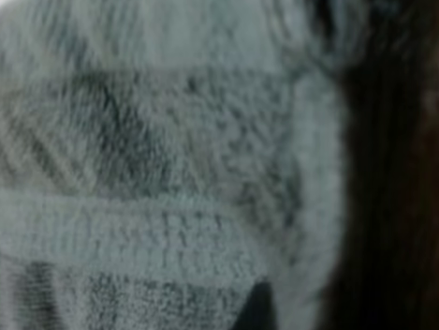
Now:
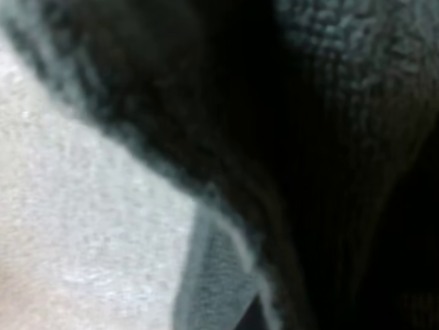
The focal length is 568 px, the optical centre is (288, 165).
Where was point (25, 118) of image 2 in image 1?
out of view
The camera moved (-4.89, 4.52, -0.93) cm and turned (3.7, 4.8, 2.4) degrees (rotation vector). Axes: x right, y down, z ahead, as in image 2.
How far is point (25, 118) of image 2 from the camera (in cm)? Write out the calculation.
Same point in image 1: out of view, so can't triangulate
Depth by eye ~ 24.6 cm
